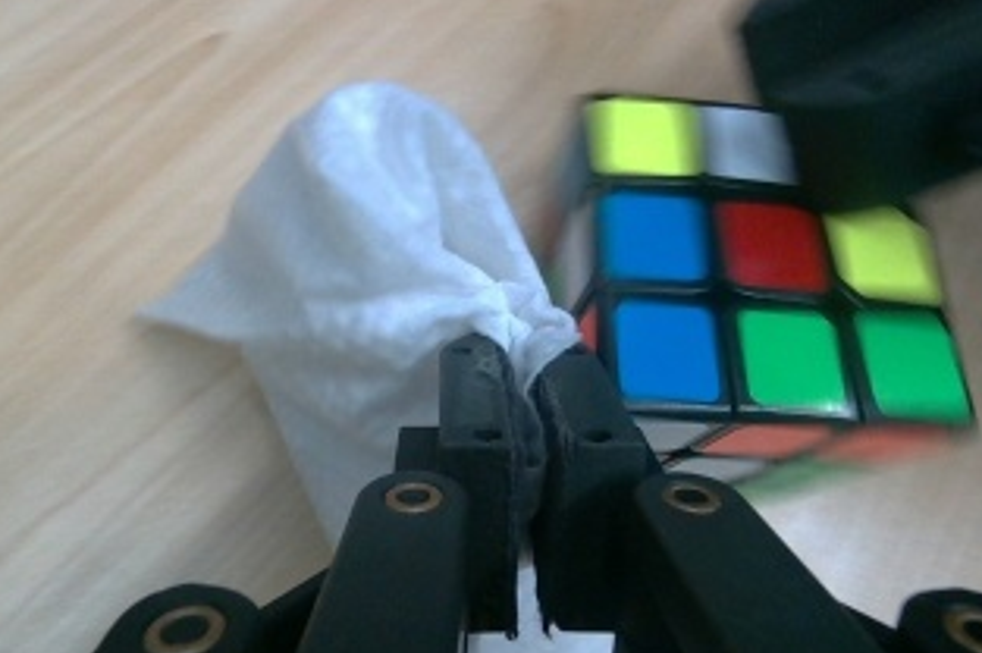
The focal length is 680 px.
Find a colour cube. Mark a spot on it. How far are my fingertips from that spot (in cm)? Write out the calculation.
Where the fingertips would meet: pixel (506, 413), depth ≈ 11.4 cm
Colour cube: pixel (754, 306), depth ≈ 9.9 cm
Forward = object depth - fingertip depth = 9.9 - 11.4 = -1.5 cm
Right of the fingertips ≈ 3.5 cm
Down from the fingertips ≈ -1.6 cm
Total distance = √(forward² + right² + down²) = √((-1.5)² + 3.5² + (-1.6)²) = 4.1 cm
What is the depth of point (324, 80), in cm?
17.7
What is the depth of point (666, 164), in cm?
10.7
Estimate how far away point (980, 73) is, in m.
0.08
